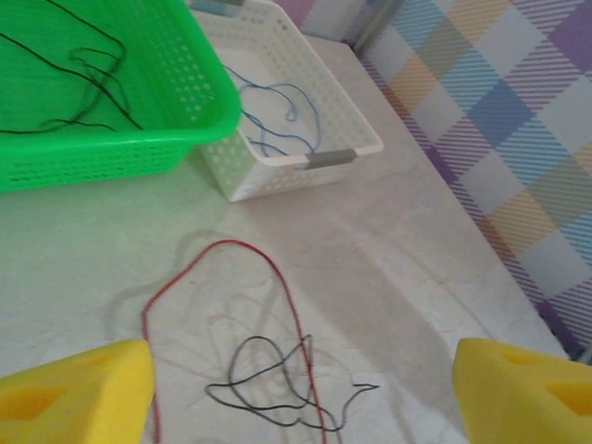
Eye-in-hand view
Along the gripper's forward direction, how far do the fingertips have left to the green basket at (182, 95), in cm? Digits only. 37.5
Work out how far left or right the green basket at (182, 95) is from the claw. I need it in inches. left 4.9
